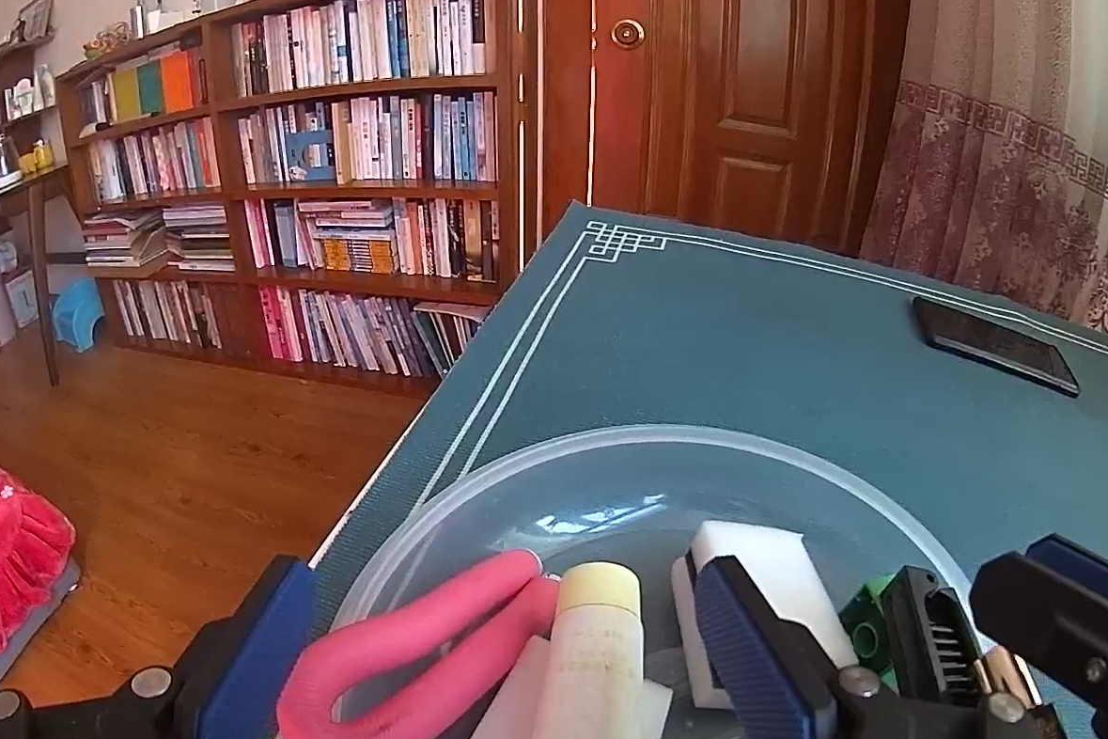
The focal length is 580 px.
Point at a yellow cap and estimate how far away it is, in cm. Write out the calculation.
Location: (590, 582)
Edge pixels: (559, 587), (639, 589)
Size in the image = sqrt((639 - 559)^2 + (589 - 587)^2) = 80 px
True size: about 2.2 cm
Distance = focal length * true size / size in the image = 580 * 2.2 / 80 = 15.9 cm
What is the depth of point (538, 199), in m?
1.34
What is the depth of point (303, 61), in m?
1.17
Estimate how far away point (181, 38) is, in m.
1.20
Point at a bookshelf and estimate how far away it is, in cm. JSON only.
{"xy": [230, 293], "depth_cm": 159.3}
